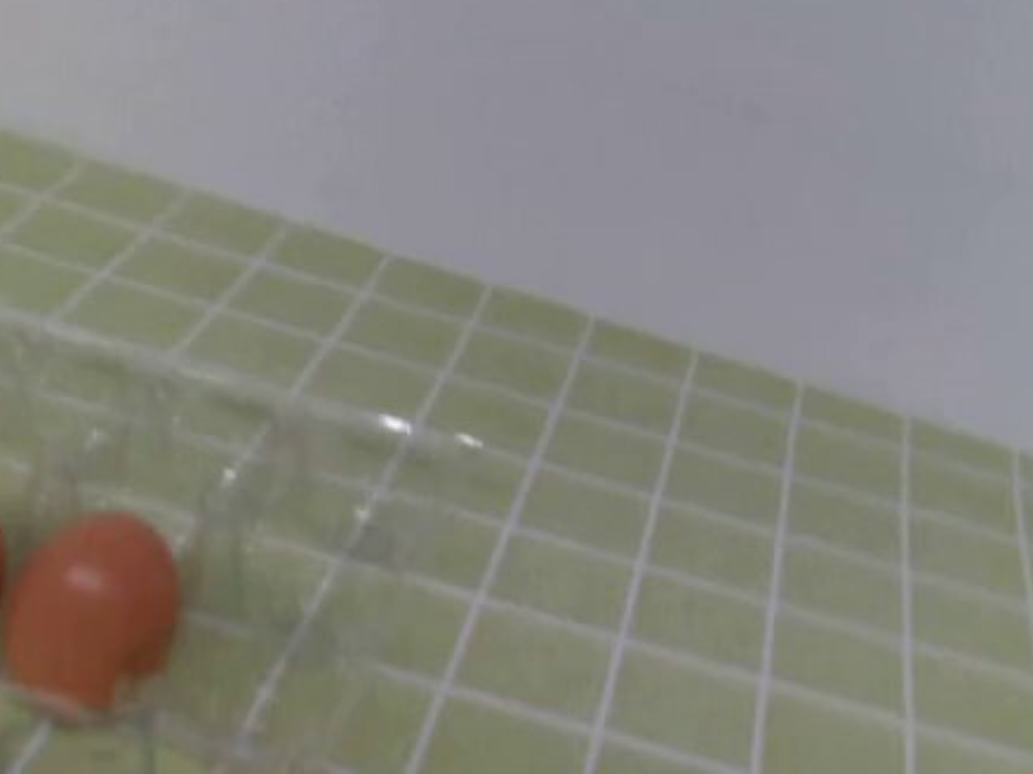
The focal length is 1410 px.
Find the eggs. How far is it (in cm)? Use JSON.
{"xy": [90, 610], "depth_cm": 37.2}
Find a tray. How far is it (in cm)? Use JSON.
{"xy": [340, 469], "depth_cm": 49.9}
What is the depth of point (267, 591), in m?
0.442
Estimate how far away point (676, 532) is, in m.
0.514
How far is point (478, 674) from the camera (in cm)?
43.4
